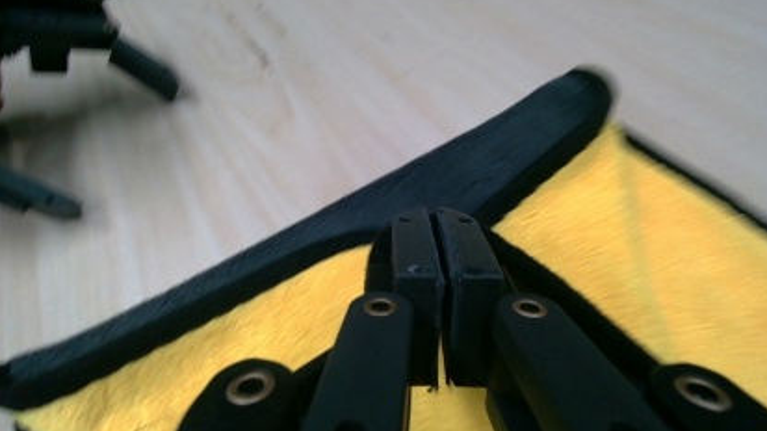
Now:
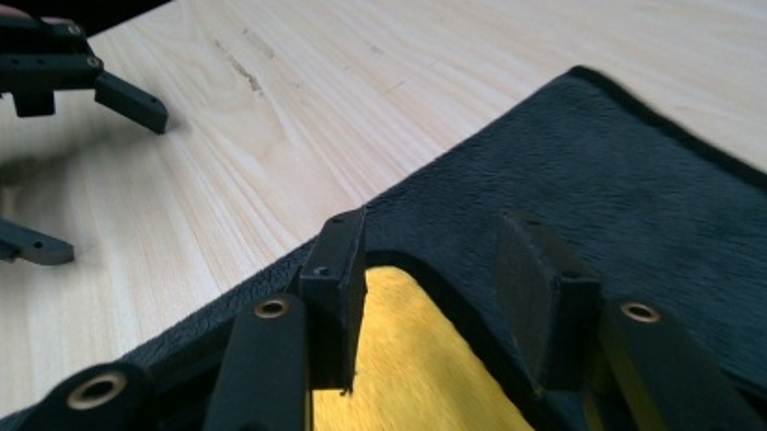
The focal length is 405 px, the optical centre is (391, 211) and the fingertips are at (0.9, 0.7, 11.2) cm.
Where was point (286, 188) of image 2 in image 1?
[291, 164]
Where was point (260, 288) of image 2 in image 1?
[264, 255]
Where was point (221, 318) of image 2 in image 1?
[224, 281]
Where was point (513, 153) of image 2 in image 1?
[511, 146]
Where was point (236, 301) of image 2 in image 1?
[239, 267]
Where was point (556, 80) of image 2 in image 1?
[555, 81]
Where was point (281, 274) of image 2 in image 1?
[283, 244]
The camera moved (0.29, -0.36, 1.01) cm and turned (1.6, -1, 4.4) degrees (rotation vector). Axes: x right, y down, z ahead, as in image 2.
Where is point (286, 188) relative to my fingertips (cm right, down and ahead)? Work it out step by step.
Same point in image 1: (291, 164)
Lens distortion: small, but the point shifts too little to triangulate reliably
Depth by eye: about 21.2 cm
Right of the camera = (x - centre x) * depth / focal length = (286 - 391) * 21.2 / 405 = -5.5 cm
Down from the camera = (y - centre y) * depth / focal length = (188 - 211) * 21.2 / 405 = -1.2 cm
Offset = (right, down, depth) - fingertips = (-5.5, -1.2, 21.2) - (0.9, 0.7, 11.2) = (-6.4, -1.9, 10.0) cm
Is that point where the fingertips would close? no
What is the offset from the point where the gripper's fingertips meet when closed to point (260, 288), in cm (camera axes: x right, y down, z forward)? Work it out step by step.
Same point in image 1: (264, 255)
Lens distortion: small
Without the rotation = (264, 255) rotated by (-1.6, 1, -4.4) degrees = (275, 276)
Shift in x = 275 - 260 = 15 px
Pixels from centre = 275 - 391 = -116 px
Depth = (focal length * move right - pixels from centre * move ahead) / shift = (405 * 0.29 - (-116) * 1.01) / 15 = (117.45 - (-117.16)) / 15 = 234.61 / 15 = 15.6 cm
Right of the camera = (x - centre x) * depth / focal length = (260 - 391) * 15.6 / 405 = -5.0 cm
Down from the camera = (y - centre y) * depth / focal length = (288 - 211) * 15.6 / 405 = 3.0 cm
Offset = (right, down, depth) - fingertips = (-5.0, 3.0, 15.6) - (0.9, 0.7, 11.2) = (-5.9, 2.3, 4.4) cm
Is that point where the fingertips would close? no
